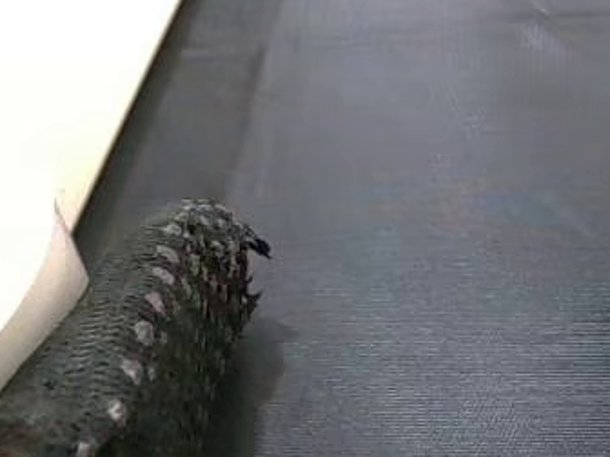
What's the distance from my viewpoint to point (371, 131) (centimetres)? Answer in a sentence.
In camera coordinates, point (371, 131) has a depth of 16.3 centimetres.
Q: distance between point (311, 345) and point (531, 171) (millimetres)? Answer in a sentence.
The straight-line distance between point (311, 345) and point (531, 171) is 60 millimetres.
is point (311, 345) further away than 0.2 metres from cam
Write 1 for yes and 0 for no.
0
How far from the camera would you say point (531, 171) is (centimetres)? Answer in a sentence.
From the lens, point (531, 171) is about 14.3 centimetres away.
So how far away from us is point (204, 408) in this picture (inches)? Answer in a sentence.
The distance between the lens and point (204, 408) is 3.2 inches.
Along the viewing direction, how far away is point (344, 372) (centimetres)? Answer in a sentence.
Point (344, 372) sits 11.2 centimetres from the camera.
